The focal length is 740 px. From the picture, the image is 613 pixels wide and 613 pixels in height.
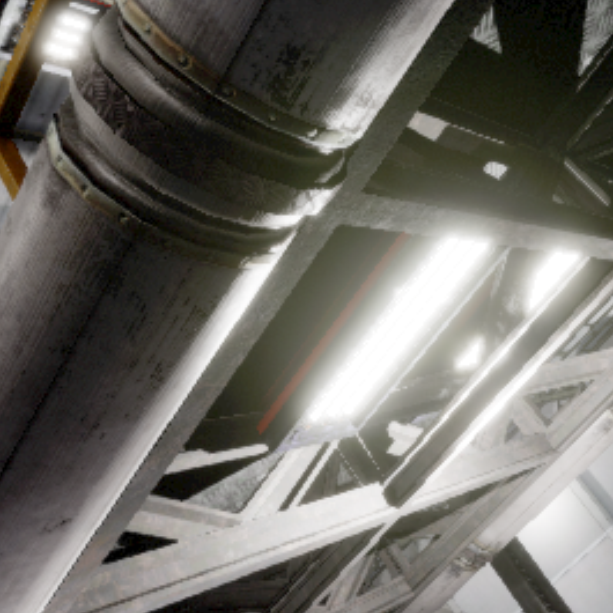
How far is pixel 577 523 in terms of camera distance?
25.9m

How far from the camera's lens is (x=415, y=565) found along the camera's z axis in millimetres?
6528

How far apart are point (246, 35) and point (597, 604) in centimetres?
2862

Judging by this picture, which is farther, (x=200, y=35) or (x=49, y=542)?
(x=49, y=542)

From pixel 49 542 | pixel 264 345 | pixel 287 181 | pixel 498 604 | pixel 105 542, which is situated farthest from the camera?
pixel 498 604

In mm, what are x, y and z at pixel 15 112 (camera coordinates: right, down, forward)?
(-1036, -724, 3037)

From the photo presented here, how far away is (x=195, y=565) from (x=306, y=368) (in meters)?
0.96

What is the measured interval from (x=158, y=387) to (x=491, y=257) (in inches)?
86.5

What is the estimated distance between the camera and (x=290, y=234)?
157 cm

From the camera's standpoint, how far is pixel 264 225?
56.2 inches

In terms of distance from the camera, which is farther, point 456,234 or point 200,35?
point 456,234

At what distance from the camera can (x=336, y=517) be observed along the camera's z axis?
12.9 feet

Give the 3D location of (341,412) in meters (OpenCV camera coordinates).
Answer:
(0.21, 0.56, 3.94)

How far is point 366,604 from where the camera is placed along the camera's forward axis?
625 cm

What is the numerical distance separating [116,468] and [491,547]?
5.16 metres

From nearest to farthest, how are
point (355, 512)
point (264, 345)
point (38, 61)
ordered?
point (38, 61), point (264, 345), point (355, 512)

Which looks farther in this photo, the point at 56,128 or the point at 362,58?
the point at 56,128

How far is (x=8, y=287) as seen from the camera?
156 centimetres

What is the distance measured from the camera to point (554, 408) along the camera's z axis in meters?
26.6

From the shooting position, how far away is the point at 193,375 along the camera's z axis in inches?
67.7

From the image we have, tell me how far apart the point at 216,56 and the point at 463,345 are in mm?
3124

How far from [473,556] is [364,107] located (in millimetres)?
5762

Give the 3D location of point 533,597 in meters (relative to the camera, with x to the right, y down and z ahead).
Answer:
(3.36, 4.31, 10.52)
